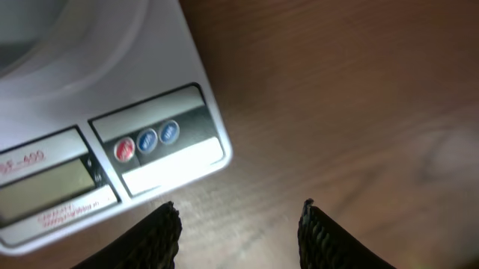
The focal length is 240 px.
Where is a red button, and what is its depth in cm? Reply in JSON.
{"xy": [123, 149], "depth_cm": 14.8}
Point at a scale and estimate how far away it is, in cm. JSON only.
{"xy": [114, 135], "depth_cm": 14.4}
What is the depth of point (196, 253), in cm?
19.0
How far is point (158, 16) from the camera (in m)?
0.14
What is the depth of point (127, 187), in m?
0.15
